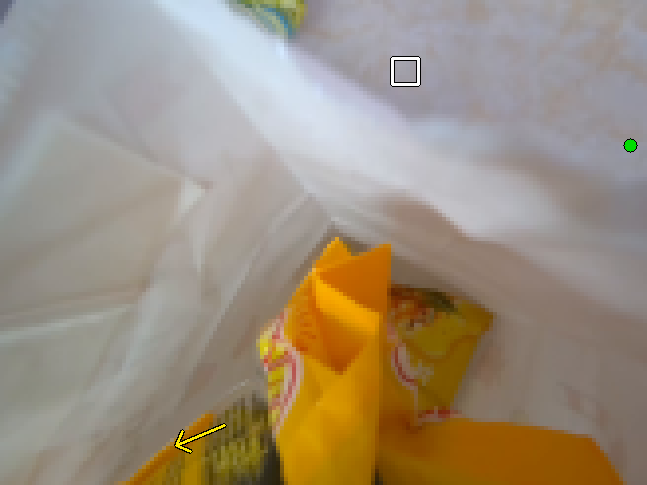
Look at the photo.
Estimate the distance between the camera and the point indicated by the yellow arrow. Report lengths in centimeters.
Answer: Around 10.7 centimeters
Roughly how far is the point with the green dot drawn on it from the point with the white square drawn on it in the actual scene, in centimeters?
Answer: Around 19.7 centimeters
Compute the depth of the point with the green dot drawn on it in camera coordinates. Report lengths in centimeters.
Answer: Around 27.3 centimeters
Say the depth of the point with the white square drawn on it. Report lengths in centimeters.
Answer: Around 31.2 centimeters
